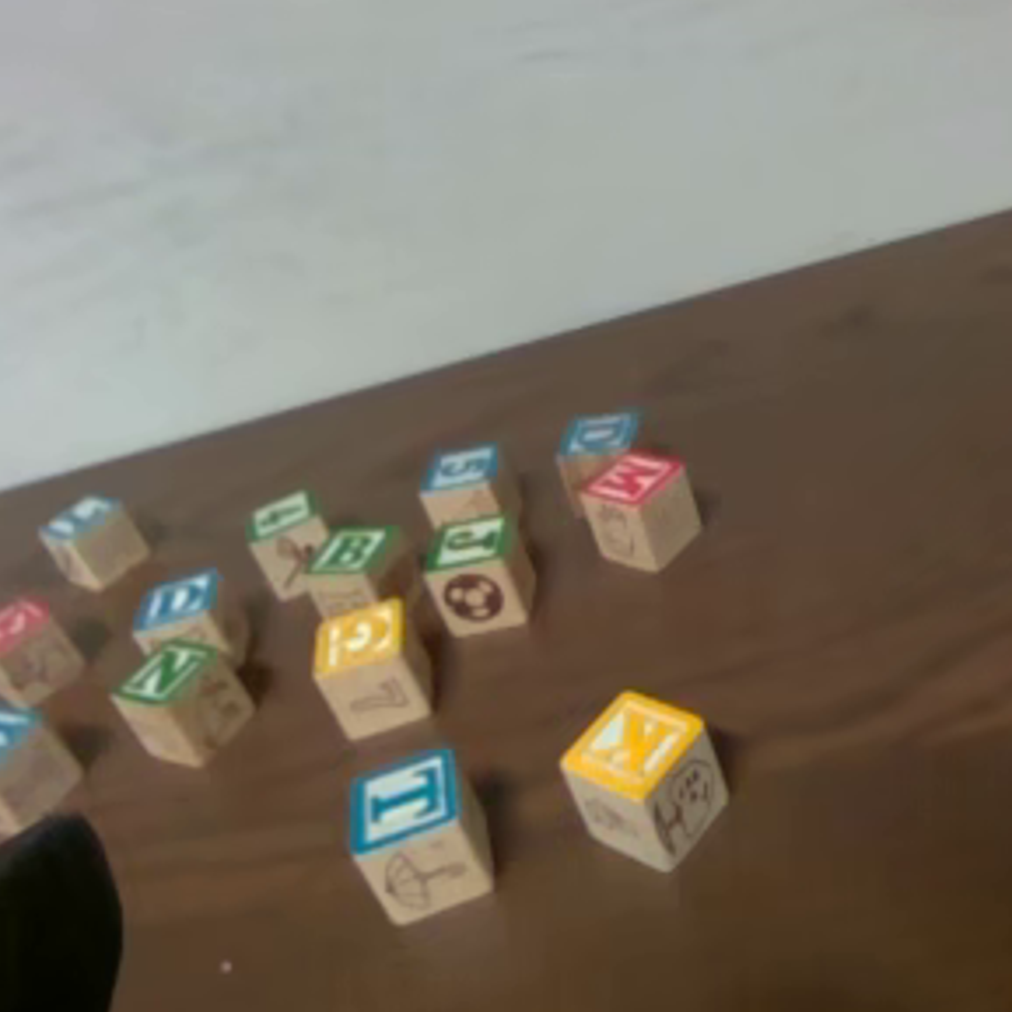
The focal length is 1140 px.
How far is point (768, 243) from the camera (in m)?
0.608
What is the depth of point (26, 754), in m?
0.383
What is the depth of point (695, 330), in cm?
58.2
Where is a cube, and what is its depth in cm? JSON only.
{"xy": [646, 779], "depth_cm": 29.0}
